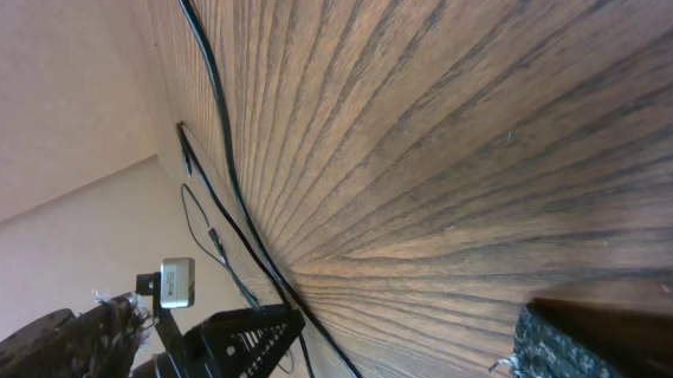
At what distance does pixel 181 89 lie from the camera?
29.4 centimetres

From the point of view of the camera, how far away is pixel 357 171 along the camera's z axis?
0.433ft

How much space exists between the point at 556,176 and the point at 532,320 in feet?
0.124

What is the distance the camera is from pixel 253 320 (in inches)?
11.85

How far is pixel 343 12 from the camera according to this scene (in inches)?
3.79

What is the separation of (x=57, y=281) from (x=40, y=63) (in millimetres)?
642

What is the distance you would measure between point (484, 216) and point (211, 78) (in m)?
0.173

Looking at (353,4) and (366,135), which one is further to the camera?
(366,135)

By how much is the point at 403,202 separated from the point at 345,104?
0.114 ft

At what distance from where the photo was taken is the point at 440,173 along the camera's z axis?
9.7 cm

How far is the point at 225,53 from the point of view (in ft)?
0.586

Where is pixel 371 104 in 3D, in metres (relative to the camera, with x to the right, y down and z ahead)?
(0.010, -0.024, 0.106)

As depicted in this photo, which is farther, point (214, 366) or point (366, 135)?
point (214, 366)

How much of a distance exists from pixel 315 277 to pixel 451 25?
19.4cm

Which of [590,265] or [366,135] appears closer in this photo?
[590,265]

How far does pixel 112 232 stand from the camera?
96.6 cm

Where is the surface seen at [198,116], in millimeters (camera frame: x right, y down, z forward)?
(-107, -56, 294)

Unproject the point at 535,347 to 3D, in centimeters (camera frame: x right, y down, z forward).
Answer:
(4.6, 3.6, 8.8)

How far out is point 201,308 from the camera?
93.7cm

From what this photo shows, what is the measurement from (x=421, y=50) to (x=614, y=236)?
0.051 m

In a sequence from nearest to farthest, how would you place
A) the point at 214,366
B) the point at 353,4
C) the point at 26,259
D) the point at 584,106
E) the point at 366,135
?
the point at 584,106
the point at 353,4
the point at 366,135
the point at 214,366
the point at 26,259

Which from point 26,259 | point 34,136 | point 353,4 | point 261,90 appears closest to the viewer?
point 353,4

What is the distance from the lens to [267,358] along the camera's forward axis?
29.7 cm
